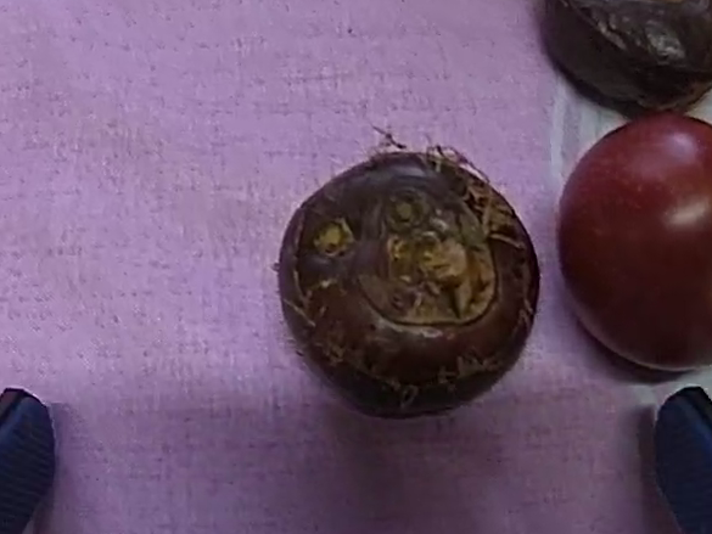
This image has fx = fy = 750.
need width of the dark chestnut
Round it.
about 0.04 m
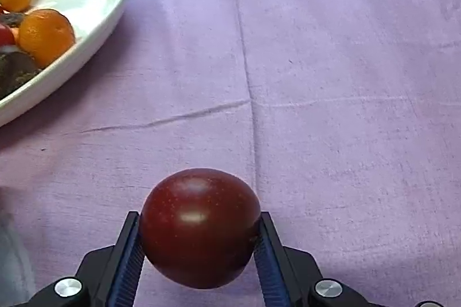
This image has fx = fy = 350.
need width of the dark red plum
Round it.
about 0.04 m
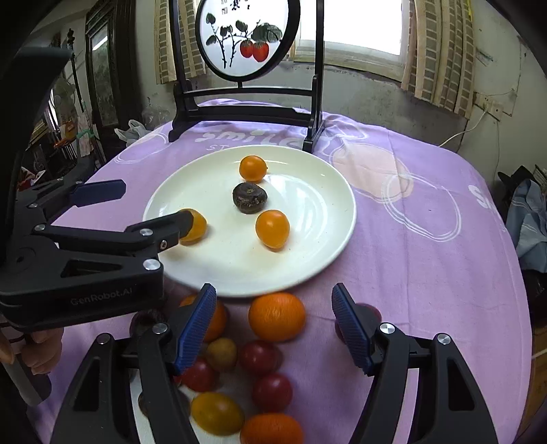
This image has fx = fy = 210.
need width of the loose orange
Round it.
about 0.04 m
